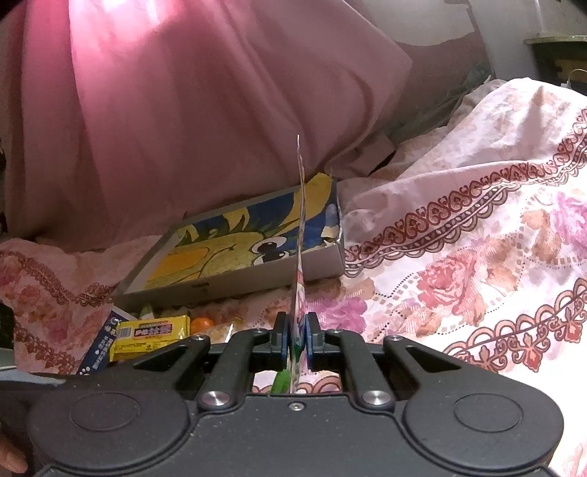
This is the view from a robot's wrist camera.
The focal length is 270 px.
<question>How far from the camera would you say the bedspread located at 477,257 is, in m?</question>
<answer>0.228</answer>
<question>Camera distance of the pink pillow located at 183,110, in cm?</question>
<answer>59.8</answer>
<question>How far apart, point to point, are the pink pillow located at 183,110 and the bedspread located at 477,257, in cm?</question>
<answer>70.5</answer>
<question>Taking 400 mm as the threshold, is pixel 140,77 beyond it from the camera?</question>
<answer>Yes</answer>
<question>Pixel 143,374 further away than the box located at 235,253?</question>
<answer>No</answer>
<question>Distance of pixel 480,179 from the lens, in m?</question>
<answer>0.275</answer>
